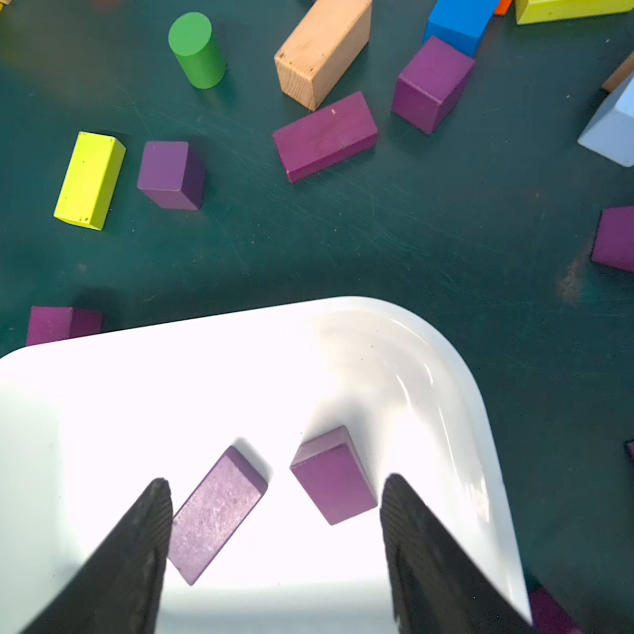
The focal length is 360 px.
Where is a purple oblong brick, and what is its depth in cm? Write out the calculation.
Position in the image: (326, 467)
Endpoints: (304, 490), (361, 465)
Size in the image = √((361 − 304)² + (490 − 465)²) = 62 px
Physical size ≈ 3.0 cm
Depth = focal length × physical size ÷ size in the image = 360 × 3.0 ÷ 62 = 17.4 cm
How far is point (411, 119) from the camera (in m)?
0.219
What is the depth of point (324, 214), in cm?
22.4
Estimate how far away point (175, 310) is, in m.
0.232
